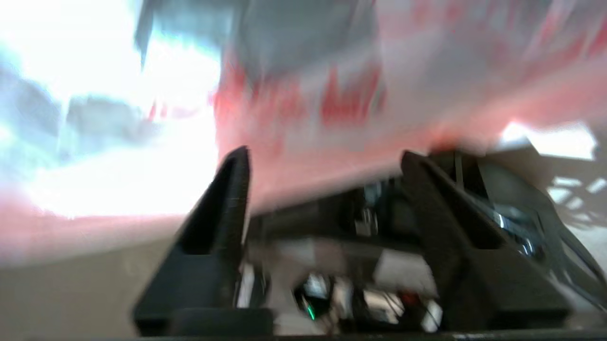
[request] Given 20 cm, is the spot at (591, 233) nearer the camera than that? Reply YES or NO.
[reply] NO
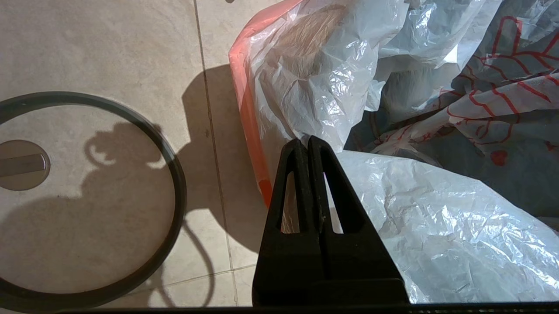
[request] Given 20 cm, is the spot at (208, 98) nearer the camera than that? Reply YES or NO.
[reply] NO
